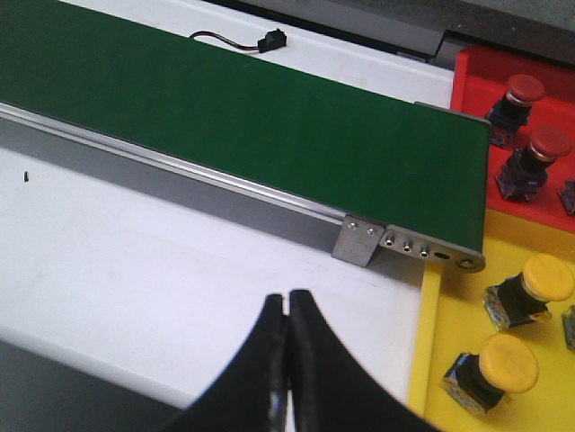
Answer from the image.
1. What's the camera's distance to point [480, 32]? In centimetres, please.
52.6cm
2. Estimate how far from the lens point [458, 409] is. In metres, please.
0.342m
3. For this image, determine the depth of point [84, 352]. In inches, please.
13.4in
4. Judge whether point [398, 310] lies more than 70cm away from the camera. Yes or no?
no
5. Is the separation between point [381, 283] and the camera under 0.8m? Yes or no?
yes
